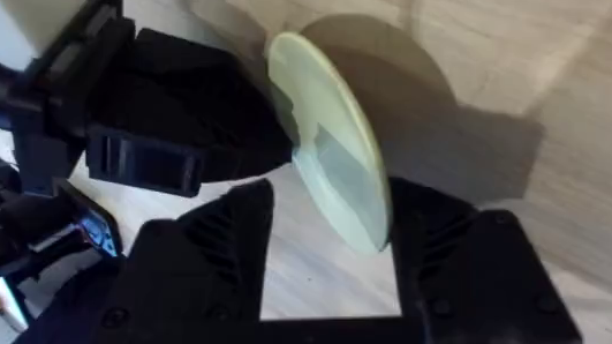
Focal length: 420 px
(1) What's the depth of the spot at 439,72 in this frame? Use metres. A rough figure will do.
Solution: About 0.18 m
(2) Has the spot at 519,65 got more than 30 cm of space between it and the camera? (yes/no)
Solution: No
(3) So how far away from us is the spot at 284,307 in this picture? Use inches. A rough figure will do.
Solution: About 15 in
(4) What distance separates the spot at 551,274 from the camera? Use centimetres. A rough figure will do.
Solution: About 20 cm
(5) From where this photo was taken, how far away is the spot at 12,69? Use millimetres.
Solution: About 188 mm
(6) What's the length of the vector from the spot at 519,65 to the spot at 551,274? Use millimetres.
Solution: About 105 mm
